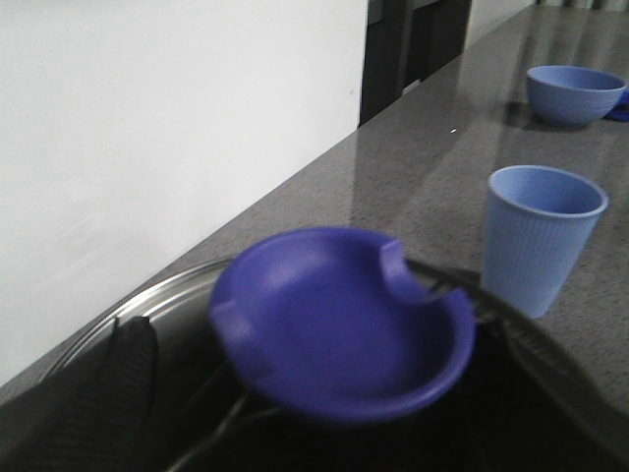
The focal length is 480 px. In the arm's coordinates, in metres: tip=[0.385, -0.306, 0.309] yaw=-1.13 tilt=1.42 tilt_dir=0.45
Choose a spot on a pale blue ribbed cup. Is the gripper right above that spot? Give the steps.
Pale blue ribbed cup: pixel (544, 220)
Going straight down, the gripper lands at: (313, 354)
Offset right in the picture: about 0.164 m
Offset up in the picture: about 0.209 m
Picture right, in the arm's axes = (cos(yaw), sin(yaw)) = (cos(-1.13), sin(-1.13)) = (0.427, -0.904)
Picture up, in the arm's axes = (-sin(yaw), cos(yaw)) = (0.904, 0.427)
Move = offset right * picture right + offset up * picture up = 0.164 * (0.427, -0.904) + 0.209 * (0.904, 0.427) = (0.259, -0.059) m
Goal = tip + move = (0.385, -0.306) + (0.259, -0.059) = (0.644, -0.365) m
Distance to move = sqrt(0.259^2 + (-0.059)^2) = 0.266 m
Lined up (within 0.02 m)? 0.266 >= 0.02, so no
